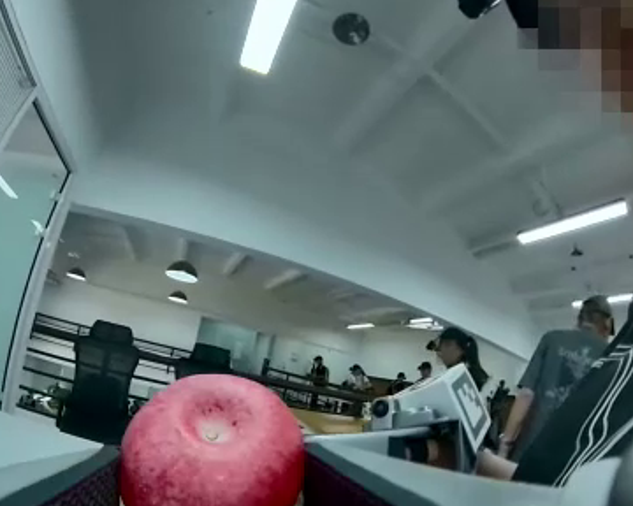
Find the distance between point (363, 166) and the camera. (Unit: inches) I'd say 142.2 inches.
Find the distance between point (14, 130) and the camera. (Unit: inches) I'd say 35.9 inches.
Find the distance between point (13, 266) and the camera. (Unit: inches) I'd say 42.4 inches.
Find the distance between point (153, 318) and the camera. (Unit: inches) I'd say 154.2 inches.
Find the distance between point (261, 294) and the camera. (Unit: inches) I'd say 194.1 inches.
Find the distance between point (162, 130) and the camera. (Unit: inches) I'd say 95.9 inches.
